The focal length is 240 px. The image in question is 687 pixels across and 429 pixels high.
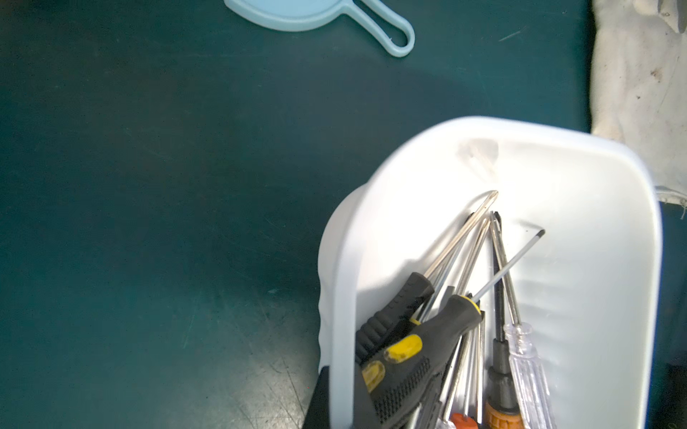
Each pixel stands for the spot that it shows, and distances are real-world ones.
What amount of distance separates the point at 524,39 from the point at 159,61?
0.268m

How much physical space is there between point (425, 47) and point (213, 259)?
20.3 centimetres

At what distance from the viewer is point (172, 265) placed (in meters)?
0.142

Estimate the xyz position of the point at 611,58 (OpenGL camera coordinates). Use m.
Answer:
(0.220, 0.126, -0.195)

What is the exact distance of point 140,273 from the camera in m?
0.139

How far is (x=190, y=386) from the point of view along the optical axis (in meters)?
0.142

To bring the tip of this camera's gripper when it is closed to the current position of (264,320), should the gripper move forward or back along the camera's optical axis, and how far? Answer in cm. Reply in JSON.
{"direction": "forward", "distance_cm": 5.6}

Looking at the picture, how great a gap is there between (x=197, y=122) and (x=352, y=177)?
3.99 inches

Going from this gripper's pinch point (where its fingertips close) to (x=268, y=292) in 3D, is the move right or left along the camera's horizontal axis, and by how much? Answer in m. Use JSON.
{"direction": "left", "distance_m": 0.046}

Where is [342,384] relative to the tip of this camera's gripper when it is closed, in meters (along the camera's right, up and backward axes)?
(0.001, 0.007, 0.026)

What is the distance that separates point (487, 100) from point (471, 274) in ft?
0.427

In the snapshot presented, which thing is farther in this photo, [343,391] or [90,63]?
[90,63]

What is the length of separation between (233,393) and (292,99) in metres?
0.177

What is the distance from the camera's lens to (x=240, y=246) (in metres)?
0.150

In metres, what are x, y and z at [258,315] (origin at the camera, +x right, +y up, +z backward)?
(-0.051, -0.054, -0.150)

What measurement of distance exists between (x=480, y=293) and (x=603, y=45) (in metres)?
0.223

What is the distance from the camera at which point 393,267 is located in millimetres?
141

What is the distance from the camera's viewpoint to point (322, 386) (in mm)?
77

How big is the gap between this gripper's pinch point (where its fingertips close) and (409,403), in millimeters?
34

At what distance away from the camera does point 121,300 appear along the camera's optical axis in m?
0.137

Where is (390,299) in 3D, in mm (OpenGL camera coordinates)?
(29, -42, -142)

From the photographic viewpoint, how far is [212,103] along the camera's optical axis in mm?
149

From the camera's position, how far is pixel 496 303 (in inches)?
6.02

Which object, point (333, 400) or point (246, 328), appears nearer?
point (333, 400)

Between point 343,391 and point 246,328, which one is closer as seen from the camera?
point 343,391
